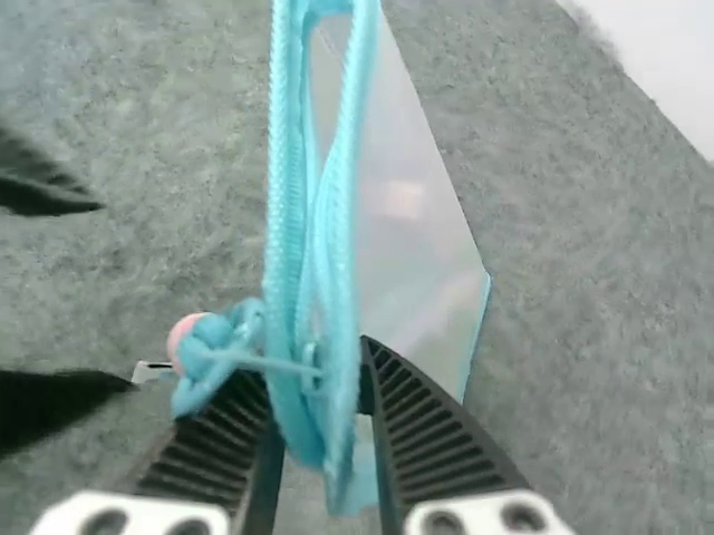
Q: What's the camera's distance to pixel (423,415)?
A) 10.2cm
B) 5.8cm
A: A
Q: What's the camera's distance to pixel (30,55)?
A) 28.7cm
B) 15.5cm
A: A
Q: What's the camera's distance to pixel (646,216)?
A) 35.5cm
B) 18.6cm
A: A
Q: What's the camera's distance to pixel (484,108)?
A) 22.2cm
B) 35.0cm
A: B
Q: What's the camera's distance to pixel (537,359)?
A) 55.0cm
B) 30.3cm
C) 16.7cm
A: B
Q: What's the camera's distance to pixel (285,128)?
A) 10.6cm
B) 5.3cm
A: A
